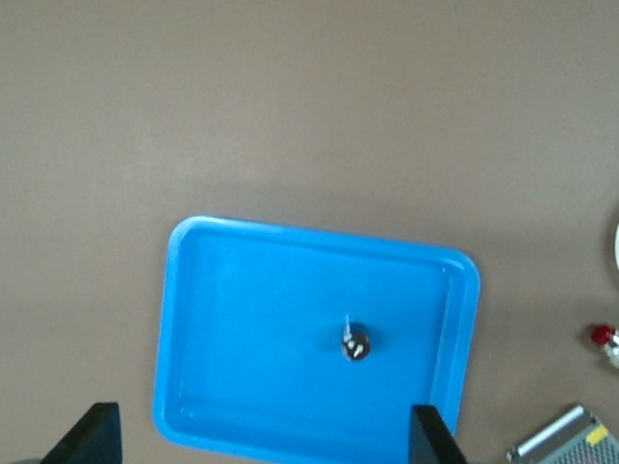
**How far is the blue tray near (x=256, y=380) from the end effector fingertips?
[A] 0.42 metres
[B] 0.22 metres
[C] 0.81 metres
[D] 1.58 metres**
A

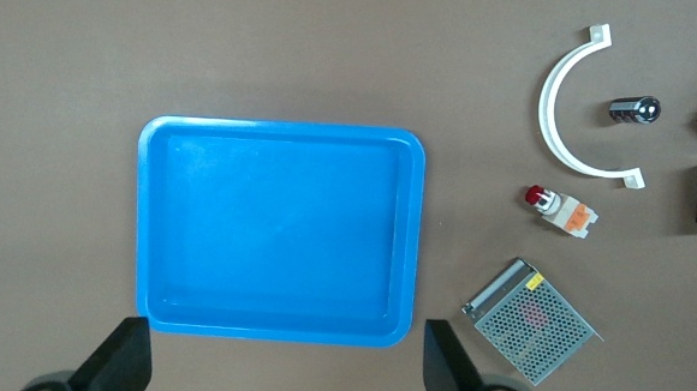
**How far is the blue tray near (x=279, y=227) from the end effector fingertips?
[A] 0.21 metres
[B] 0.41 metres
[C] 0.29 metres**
B

